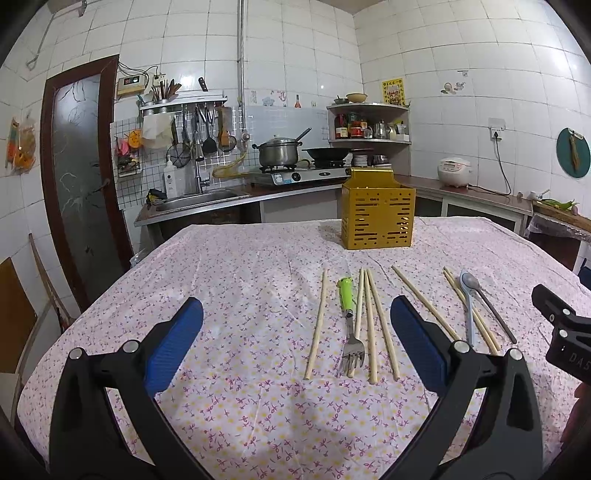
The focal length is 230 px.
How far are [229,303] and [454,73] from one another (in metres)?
2.163

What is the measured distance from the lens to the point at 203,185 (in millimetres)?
1358

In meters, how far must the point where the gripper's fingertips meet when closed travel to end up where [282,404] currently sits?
0.121

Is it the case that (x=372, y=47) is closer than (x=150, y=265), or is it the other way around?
(x=150, y=265)

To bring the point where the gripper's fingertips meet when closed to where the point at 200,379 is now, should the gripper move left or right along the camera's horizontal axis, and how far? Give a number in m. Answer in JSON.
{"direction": "left", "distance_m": 0.095}

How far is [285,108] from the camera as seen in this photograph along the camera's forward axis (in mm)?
1650

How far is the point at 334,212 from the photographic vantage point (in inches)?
59.30

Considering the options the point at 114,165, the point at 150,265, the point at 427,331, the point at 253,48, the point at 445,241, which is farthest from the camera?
the point at 253,48

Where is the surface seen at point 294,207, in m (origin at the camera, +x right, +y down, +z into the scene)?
(-0.001, -0.162, 1.312)

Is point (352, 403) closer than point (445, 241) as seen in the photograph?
Yes

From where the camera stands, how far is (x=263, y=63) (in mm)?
1426

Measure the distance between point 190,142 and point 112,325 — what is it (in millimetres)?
1387

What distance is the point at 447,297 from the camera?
28.6 centimetres

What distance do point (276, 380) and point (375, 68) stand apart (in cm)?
259.1

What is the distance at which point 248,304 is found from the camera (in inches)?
12.28

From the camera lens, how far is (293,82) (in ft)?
5.286

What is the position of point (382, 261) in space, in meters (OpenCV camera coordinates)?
(0.167, 0.051, 0.412)

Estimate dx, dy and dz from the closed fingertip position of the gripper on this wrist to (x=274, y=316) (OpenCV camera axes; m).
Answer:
(-0.027, 0.071, 0.155)

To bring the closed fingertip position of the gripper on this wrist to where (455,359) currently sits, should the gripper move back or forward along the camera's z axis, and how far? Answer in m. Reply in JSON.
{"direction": "back", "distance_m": 0.074}

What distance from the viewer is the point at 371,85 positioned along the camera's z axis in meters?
1.910

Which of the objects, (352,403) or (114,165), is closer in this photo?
(352,403)

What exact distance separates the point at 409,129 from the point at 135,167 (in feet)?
7.168

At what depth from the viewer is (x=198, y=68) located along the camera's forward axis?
1.198 m

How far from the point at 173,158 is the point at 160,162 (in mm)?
99

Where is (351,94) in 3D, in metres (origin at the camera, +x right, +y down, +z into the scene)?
(0.487, -1.214, 1.653)

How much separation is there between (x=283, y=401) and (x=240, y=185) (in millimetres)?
1568

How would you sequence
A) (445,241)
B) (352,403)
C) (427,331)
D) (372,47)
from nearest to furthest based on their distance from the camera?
(427,331) < (352,403) < (445,241) < (372,47)
